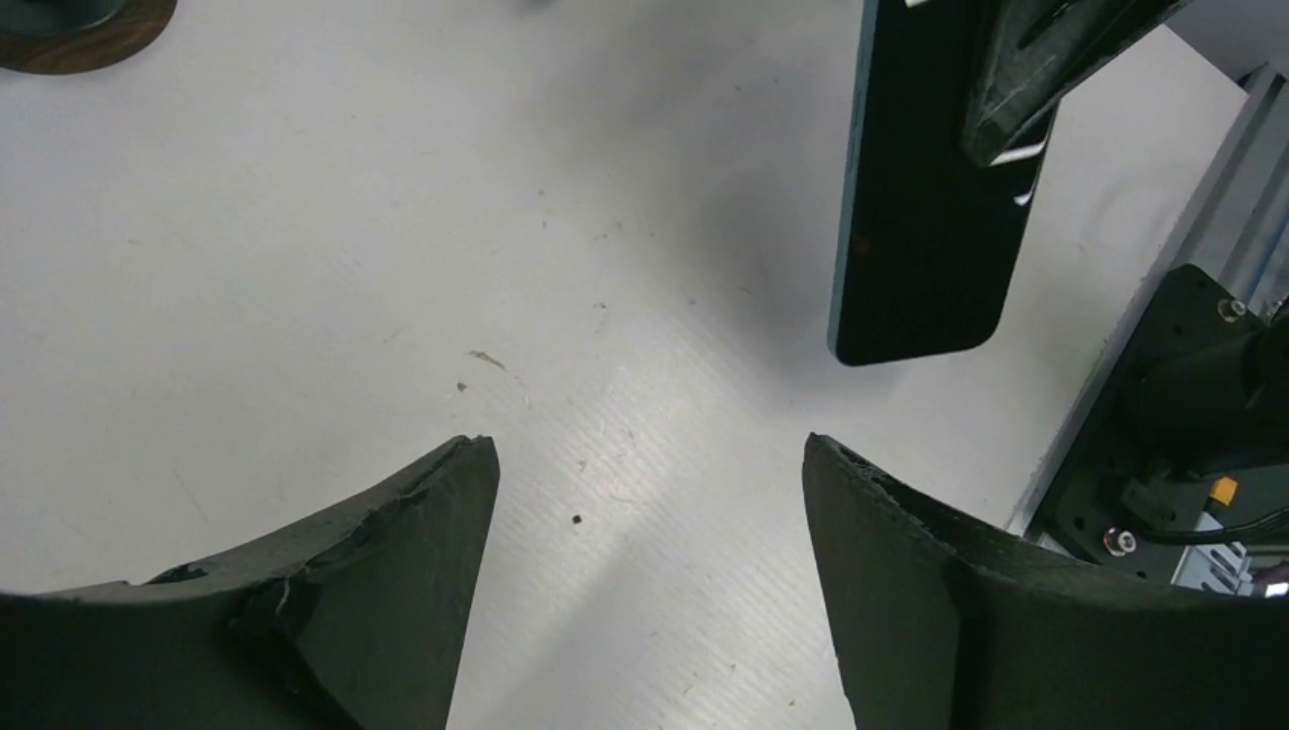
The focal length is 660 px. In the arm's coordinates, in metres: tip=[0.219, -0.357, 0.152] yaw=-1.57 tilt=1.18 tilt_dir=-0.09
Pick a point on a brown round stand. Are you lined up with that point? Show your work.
Brown round stand: pixel (82, 52)
Where the gripper would land, going straight down: (580, 506)
Offset right in the image ≈ -0.221 m
Offset up in the image ≈ 0.184 m
Image right, in the arm's axes = (cos(yaw), sin(yaw)) = (cos(-1.57), sin(-1.57)) = (0.001, -1.000)
Image up, in the arm's axes = (-sin(yaw), cos(yaw)) = (1.000, 0.001)
Move = offset right * image right + offset up * image up = -0.221 * (0.001, -1.000) + 0.184 * (1.000, 0.001) = (0.184, 0.221) m
New position = tip + move = (0.219, -0.357) + (0.184, 0.221) = (0.403, -0.136) m
Length of the move = sqrt(0.184^2 + 0.221^2) = 0.288 m
Lined up (within 0.02 m)? 0.288 >= 0.02, so no
